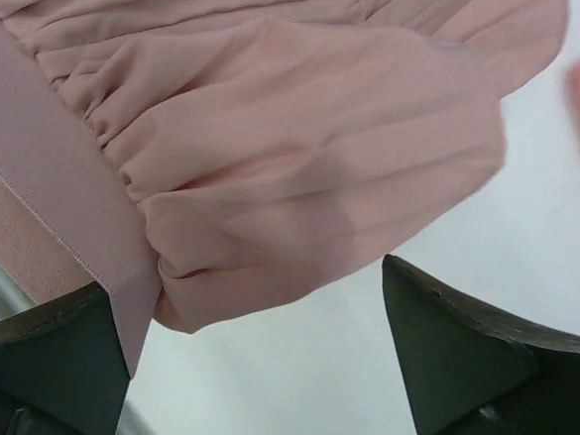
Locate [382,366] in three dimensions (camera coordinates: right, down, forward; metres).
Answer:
(0.088, 0.142, 0.376)

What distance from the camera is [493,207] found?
36.1 centimetres

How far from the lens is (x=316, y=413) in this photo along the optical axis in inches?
14.82

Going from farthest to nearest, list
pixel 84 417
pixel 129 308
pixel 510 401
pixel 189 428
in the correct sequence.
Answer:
pixel 189 428, pixel 129 308, pixel 84 417, pixel 510 401

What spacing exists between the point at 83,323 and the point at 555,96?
394mm

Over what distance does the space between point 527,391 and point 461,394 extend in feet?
0.085

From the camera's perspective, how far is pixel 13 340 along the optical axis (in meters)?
0.073

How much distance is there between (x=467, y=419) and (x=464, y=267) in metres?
0.313

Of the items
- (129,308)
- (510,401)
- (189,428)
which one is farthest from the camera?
(189,428)

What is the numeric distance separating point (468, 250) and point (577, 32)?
0.669ft

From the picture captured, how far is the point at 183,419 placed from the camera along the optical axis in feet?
1.162

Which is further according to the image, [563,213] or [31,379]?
[563,213]

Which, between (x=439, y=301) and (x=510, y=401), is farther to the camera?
(x=439, y=301)

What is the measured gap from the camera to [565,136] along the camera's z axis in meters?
0.350

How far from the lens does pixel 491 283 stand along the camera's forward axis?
378 mm

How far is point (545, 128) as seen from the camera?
1.149 feet

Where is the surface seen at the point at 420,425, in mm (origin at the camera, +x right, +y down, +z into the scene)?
(37, 59, 112)

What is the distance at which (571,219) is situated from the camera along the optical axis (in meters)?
0.379

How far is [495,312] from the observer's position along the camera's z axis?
0.091 m

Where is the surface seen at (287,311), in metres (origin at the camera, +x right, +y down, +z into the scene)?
(-0.003, 0.083, 0.348)
